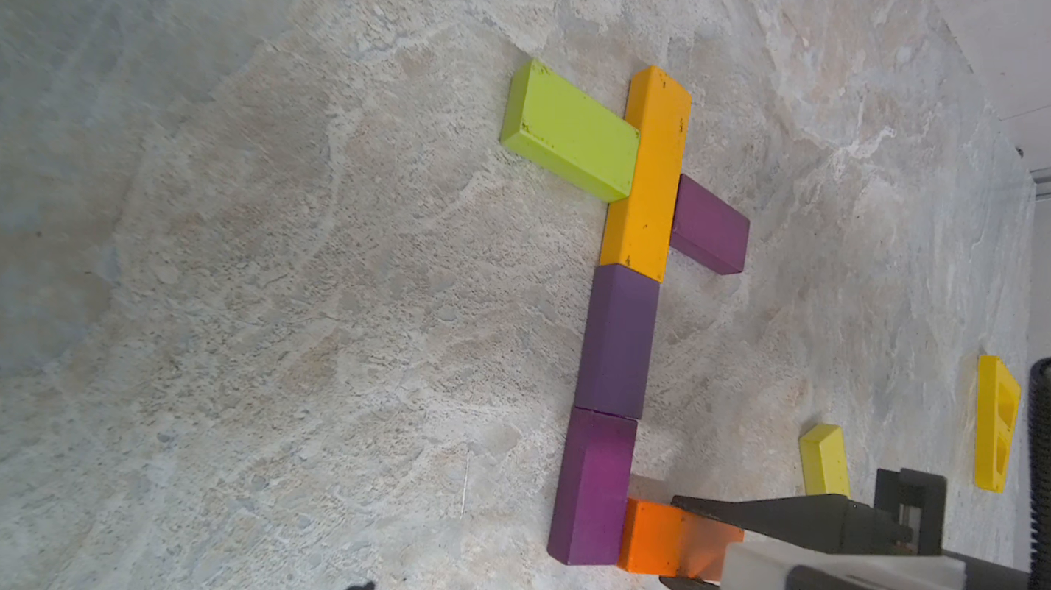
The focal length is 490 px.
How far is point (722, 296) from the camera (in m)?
0.274
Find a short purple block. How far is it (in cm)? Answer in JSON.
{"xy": [709, 224], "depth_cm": 24.7}
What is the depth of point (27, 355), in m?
0.119
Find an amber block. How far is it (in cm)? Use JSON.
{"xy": [647, 175], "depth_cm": 22.3}
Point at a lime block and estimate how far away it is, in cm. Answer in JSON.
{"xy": [570, 132], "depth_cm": 19.7}
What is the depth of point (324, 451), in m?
0.156
